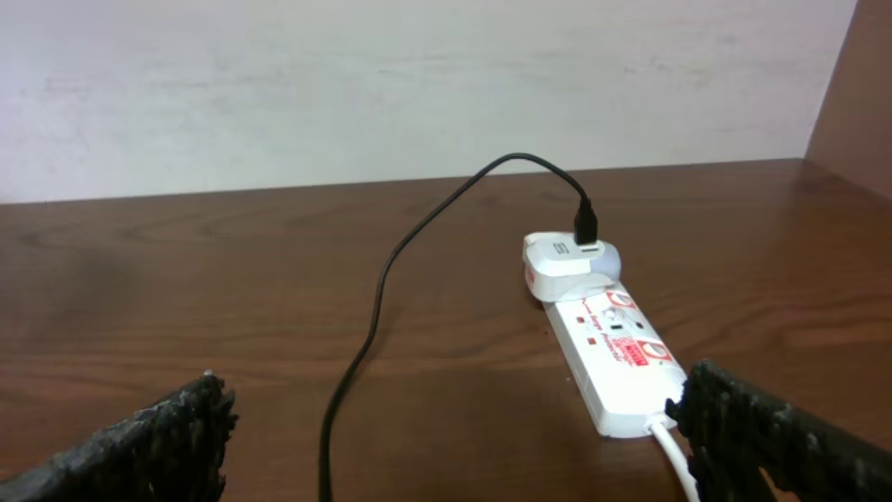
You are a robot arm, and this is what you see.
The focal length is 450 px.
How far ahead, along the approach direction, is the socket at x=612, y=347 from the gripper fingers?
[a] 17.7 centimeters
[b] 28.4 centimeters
[a] 17.7 centimeters
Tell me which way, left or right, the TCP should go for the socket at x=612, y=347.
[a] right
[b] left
[a] right
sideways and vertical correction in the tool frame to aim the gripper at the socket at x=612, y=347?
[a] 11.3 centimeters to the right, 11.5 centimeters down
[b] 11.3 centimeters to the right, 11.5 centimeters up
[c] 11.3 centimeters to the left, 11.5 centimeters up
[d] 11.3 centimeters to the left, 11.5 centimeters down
[a] 11.3 centimeters to the right, 11.5 centimeters down
